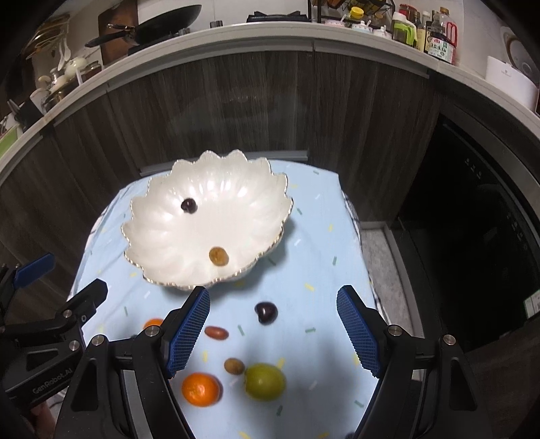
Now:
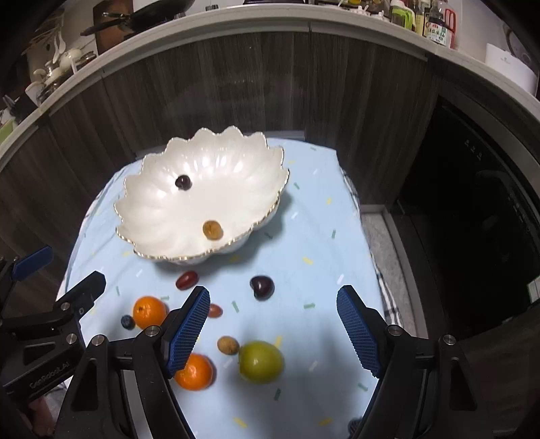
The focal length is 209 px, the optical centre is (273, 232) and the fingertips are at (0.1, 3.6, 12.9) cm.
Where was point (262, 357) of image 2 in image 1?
[266, 377]
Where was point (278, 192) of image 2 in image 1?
[283, 222]
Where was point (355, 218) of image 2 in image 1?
[355, 245]
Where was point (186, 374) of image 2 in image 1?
[196, 393]
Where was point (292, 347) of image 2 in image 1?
[294, 368]
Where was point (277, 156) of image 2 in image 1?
[281, 184]
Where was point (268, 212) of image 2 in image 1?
[272, 243]
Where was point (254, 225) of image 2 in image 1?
[259, 255]
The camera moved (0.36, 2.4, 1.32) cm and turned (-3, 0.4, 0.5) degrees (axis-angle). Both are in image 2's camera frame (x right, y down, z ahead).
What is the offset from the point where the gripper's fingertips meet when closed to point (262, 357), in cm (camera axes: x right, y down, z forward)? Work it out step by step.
In image 1: (266, 377)
Lens distortion: too large to triangulate
Estimated depth ≈ 17.3 cm
Right of the camera ≈ -1.0 cm
Down from the camera ≈ 11.8 cm
From the fingertips = (right, down, depth) − fingertips = (-1.0, 11.8, 17.3) − (0.1, 3.6, 12.9) = (-1.1, 8.2, 4.4) cm
Between the fingers? no
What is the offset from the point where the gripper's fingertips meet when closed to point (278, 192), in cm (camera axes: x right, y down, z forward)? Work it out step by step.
In image 1: (283, 222)
Lens distortion: small
With the camera's turn undone = (283, 222) rotated by (3, -0.4, -0.5) degrees = (281, 211)
Parallax in y = 211 − 192 = 19 px
Pixels from centre = 211 − 232 = -21 px
Depth = (focal length × move down − pixels from centre × move ahead) ÷ parallax = (209 × 2.4 − (-21) × 1.32) ÷ 19 = (501.6 − (-27.72)) ÷ 19 = 529.32 ÷ 19 = 27.9 cm
Right of the camera = (x − centre x) × depth ÷ focal length = (278 − 273) × 27.9 ÷ 209 = 0.7 cm
Down from the camera = (y − centre y) × depth ÷ focal length = (192 − 232) × 27.9 ÷ 209 = -5.3 cm
From the fingertips = (right, down, depth) − fingertips = (0.7, -5.3, 27.9) − (0.1, 3.6, 12.9) = (0.6, -8.9, 15.0) cm
Between the fingers? no
